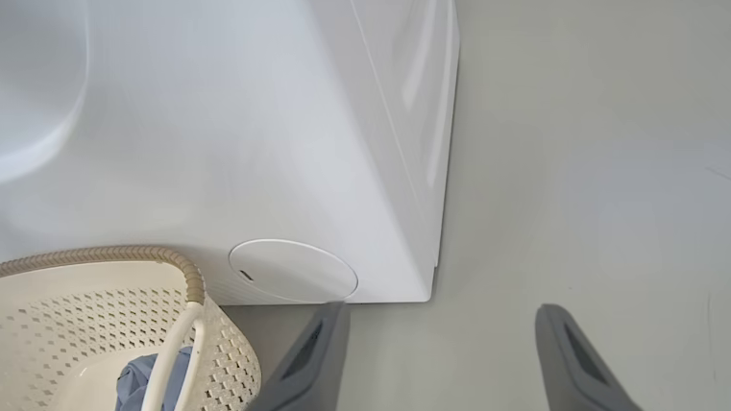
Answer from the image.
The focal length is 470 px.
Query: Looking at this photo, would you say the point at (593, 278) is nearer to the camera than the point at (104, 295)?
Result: Yes.
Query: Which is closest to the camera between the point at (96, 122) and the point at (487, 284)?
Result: The point at (96, 122) sits closer.
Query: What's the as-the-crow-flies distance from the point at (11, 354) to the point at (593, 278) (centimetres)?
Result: Estimated: 55 cm.
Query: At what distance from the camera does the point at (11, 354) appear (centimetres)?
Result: Roughly 47 cm from the viewpoint.
